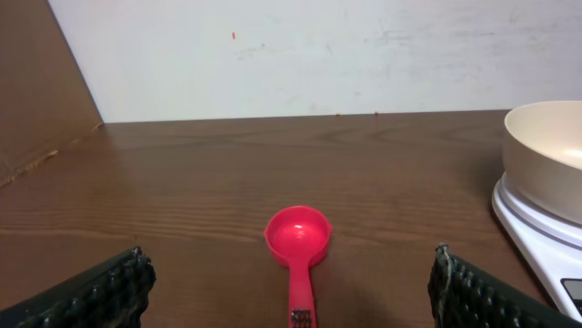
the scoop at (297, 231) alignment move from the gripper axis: 0.5 cm right, 13.0 cm down
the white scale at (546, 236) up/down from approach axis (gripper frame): 10.5 cm down
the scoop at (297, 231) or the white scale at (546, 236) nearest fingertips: scoop
